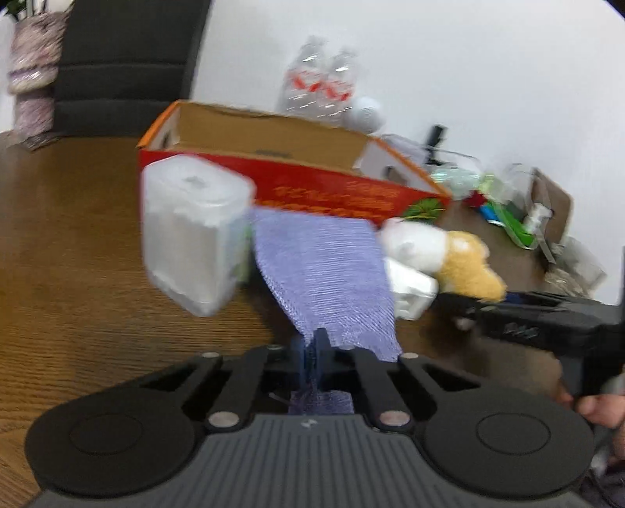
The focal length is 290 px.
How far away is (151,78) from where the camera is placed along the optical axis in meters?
0.329

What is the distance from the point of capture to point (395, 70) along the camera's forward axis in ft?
1.634

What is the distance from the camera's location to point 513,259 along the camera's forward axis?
438 millimetres

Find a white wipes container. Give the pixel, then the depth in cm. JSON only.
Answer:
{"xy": [191, 231], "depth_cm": 13.7}

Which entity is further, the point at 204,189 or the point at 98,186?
the point at 98,186

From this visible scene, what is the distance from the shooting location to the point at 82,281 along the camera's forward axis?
0.514 feet

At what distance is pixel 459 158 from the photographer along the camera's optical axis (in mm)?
656

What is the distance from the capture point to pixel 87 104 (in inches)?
12.50

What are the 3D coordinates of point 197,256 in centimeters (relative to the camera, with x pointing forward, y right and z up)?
(14.6, -5.9, 0.4)

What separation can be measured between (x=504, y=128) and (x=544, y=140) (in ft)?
0.688

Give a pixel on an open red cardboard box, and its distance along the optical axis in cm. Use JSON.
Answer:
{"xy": [313, 192], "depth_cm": 24.7}

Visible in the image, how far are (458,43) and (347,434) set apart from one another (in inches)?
29.17

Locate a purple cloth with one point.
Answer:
(328, 274)

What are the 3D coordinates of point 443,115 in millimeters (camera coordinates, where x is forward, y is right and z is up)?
(578, 317, 350)

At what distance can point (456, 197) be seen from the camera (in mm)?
523

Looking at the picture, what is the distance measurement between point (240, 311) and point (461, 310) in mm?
166

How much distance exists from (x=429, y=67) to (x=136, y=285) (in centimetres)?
66.8

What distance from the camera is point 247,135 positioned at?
40.1cm

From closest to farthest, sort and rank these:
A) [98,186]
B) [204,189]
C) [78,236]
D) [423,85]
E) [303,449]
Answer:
[303,449] → [204,189] → [78,236] → [98,186] → [423,85]

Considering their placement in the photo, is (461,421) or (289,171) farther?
(289,171)
